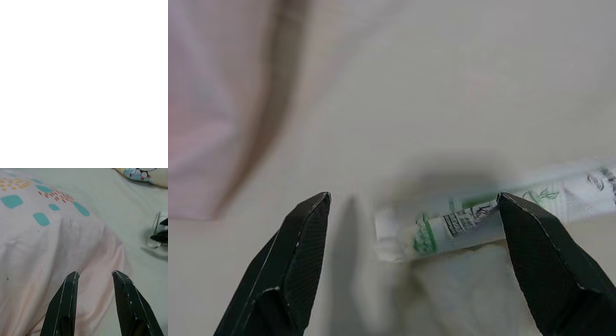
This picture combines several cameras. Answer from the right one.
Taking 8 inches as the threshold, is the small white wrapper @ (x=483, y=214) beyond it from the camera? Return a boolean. false
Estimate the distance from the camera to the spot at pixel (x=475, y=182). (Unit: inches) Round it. 5 inches
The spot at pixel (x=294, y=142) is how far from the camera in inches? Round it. 6 inches
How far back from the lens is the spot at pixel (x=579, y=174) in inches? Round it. 5 inches
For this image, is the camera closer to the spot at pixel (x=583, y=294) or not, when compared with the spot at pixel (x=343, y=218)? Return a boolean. true
